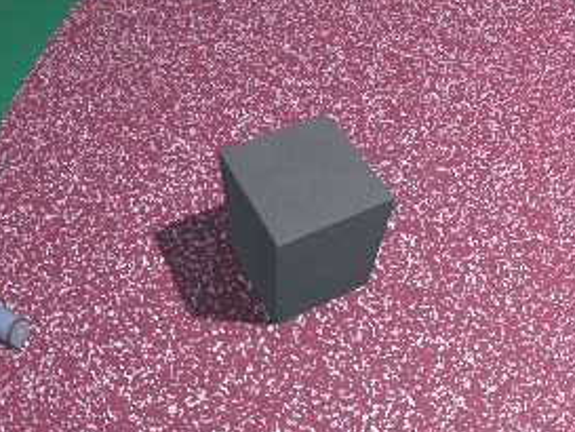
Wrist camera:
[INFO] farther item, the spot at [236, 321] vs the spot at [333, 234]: the spot at [236, 321]
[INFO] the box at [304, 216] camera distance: 23 centimetres
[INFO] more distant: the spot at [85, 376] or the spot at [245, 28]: the spot at [245, 28]
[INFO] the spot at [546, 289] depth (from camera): 31 centimetres
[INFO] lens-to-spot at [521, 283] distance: 31 centimetres
